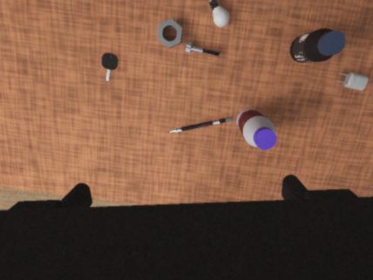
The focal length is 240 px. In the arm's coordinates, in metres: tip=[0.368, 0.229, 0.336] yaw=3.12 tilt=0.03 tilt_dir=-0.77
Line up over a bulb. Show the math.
Bulb: at (218, 13)
Spot straight below the gripper: (197, 105)
Gap right in the picture ≈ 0.041 m
Gap up in the picture ≈ 0.145 m
Picture right, in the arm's axes = (cos(yaw), sin(yaw)) = (cos(3.12), sin(3.12)) = (-1.000, 0.022)
Picture up, in the arm's axes = (-sin(yaw), cos(yaw)) = (-0.022, -1.000)
Move = gap right × picture right + gap up × picture up = 0.041 × (-1.000, 0.022) + 0.145 × (-0.022, -1.000) = (-0.044, -0.144) m
New position = tip + move = (0.368, 0.229) + (-0.044, -0.144) = (0.324, 0.085) m
Distance to move = √((-0.044)² + (-0.144)²) = 0.151 m
Lined up before moving (within 0.02 m)? 0.151 ≥ 0.02, so no
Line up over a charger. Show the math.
Charger: at (354, 81)
Spot straight below the gripper: (197, 105)
Gap right in the picture ≈ 0.269 m
Gap up in the picture ≈ 0.030 m
Picture right, in the arm's axes = (cos(yaw), sin(yaw)) = (cos(3.12), sin(3.12)) = (-1.000, 0.022)
Picture up, in the arm's axes = (-sin(yaw), cos(yaw)) = (-0.022, -1.000)
Move = gap right × picture right + gap up × picture up = 0.269 × (-1.000, 0.022) + 0.030 × (-0.022, -1.000) = (-0.270, -0.024) m
New position = tip + move = (0.368, 0.229) + (-0.270, -0.024) = (0.098, 0.205) m
Distance to move = √((-0.270)² + (-0.024)²) = 0.271 m
Lined up before moving (within 0.02 m)? 0.271 ≥ 0.02, so no
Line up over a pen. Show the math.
Pen: at (201, 125)
Spot straight below the gripper: (197, 105)
Gap right in the picture ≈ 0.006 m
Gap up in the picture ≈ -0.037 m
Picture right, in the arm's axes = (cos(yaw), sin(yaw)) = (cos(3.12), sin(3.12)) = (-1.000, 0.022)
Picture up, in the arm's axes = (-sin(yaw), cos(yaw)) = (-0.022, -1.000)
Move = gap right × picture right + gap up × picture up = 0.006 × (-1.000, 0.022) + (-0.037) × (-0.022, -1.000) = (-0.005, 0.037) m
New position = tip + move = (0.368, 0.229) + (-0.005, 0.037) = (0.363, 0.266) m
Distance to move = √((-0.005)² + 0.037²) = 0.037 m
Lined up before moving (within 0.02 m)? 0.037 ≥ 0.02, so no
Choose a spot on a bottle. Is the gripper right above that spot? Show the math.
Bottle: at (256, 129)
Spot straight below the gripper: (197, 105)
Gap right in the picture ≈ 0.086 m
Gap up in the picture ≈ -0.023 m
Picture right, in the arm's axes = (cos(yaw), sin(yaw)) = (cos(3.12), sin(3.12)) = (-1.000, 0.022)
Picture up, in the arm's axes = (-sin(yaw), cos(yaw)) = (-0.022, -1.000)
Move = gap right × picture right + gap up × picture up = 0.086 × (-1.000, 0.022) + (-0.023) × (-0.022, -1.000) = (-0.085, 0.025) m
New position = tip + move = (0.368, 0.229) + (-0.085, 0.025) = (0.283, 0.254) m
Distance to move = √((-0.085)² + 0.025²) = 0.089 m
Lined up (within 0.02 m)? 0.089 ≥ 0.02, so no
